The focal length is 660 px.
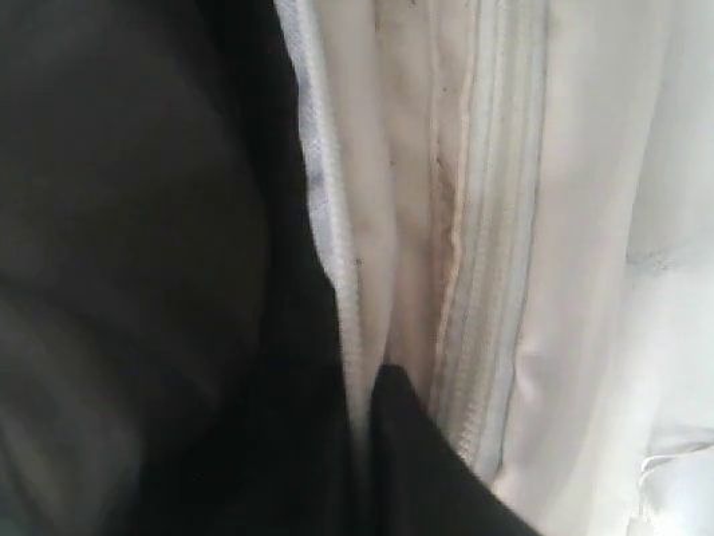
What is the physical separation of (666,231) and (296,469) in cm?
15.4

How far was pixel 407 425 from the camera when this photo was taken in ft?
0.308

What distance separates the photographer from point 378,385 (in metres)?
0.106

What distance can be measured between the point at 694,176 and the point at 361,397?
14.2 cm

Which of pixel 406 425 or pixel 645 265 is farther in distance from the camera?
pixel 645 265

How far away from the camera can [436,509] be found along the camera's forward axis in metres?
0.074

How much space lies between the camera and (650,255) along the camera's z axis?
198mm

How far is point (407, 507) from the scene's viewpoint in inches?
2.96

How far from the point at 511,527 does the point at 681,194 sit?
15.4cm

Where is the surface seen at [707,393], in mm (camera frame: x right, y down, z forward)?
(102, 36, 196)

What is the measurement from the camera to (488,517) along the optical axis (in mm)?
73

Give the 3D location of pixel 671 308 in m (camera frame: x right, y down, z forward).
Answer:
(0.094, 0.012, 0.200)

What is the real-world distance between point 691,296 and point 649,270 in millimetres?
14

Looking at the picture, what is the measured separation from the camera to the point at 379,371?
0.372 feet

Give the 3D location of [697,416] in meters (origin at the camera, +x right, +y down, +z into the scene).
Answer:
(0.100, 0.043, 0.198)

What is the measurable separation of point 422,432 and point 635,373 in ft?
0.441

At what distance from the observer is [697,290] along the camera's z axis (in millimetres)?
197

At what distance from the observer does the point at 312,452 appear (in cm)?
8.7

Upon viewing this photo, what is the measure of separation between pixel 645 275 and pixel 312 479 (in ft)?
0.496
